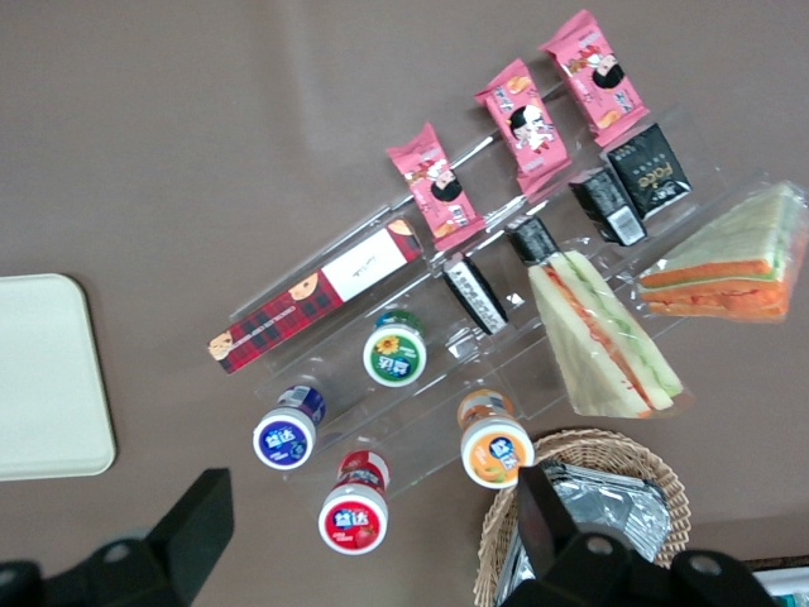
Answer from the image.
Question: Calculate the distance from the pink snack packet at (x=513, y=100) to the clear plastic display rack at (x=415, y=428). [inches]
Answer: About 15.5 inches

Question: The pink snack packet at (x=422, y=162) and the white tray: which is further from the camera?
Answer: The white tray

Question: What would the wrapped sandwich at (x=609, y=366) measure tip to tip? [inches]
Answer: About 5.8 inches

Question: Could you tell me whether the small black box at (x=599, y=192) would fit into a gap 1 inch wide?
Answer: No

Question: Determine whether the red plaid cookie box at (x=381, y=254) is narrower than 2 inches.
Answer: Yes

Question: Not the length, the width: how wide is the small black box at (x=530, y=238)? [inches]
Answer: About 1.3 inches

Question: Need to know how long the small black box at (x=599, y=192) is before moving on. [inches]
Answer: About 3.0 inches

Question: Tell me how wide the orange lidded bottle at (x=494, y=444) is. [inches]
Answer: About 2.0 inches

